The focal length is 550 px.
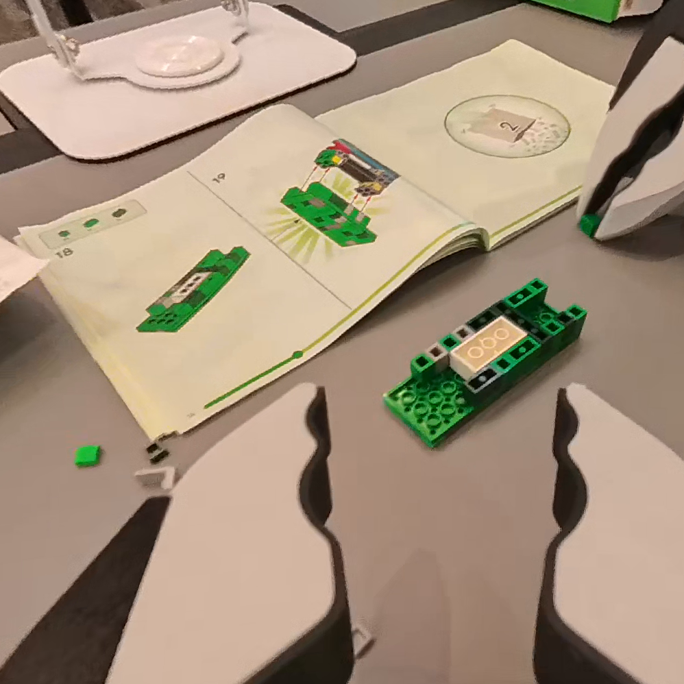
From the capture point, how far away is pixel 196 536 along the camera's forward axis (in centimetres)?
8.5

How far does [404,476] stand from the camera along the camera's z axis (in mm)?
215

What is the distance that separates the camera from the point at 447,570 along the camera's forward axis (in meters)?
0.18

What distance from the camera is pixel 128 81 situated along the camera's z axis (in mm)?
468

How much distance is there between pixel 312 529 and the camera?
8.3 cm

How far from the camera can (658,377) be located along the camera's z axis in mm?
230

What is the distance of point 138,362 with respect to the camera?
276mm
